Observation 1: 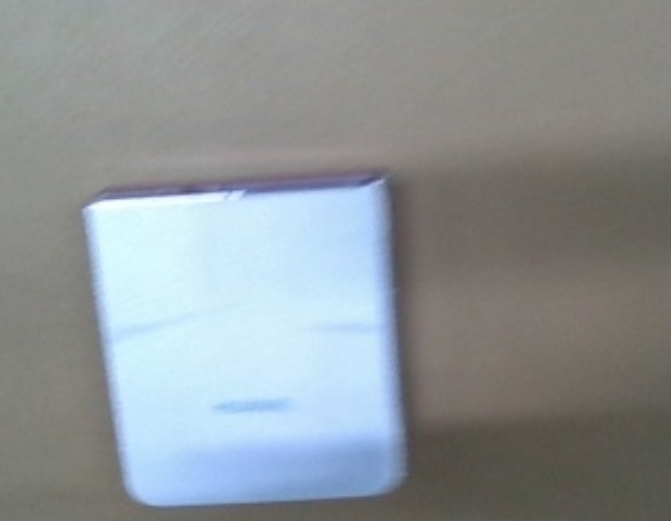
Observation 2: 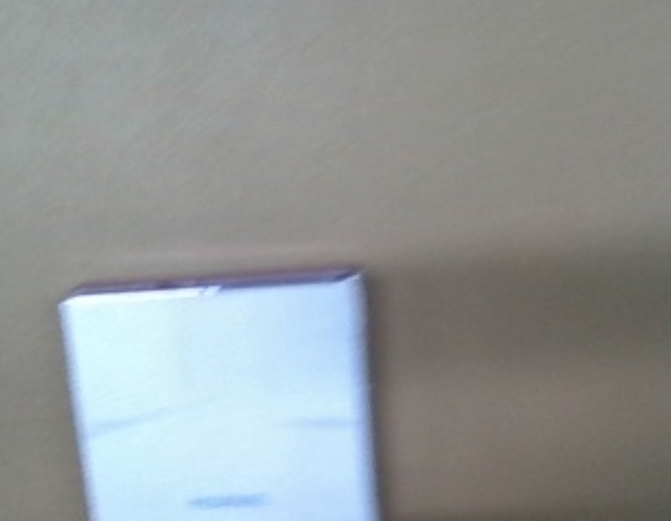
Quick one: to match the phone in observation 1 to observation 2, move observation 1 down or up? down
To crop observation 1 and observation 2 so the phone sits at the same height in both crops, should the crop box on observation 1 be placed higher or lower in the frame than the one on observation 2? higher
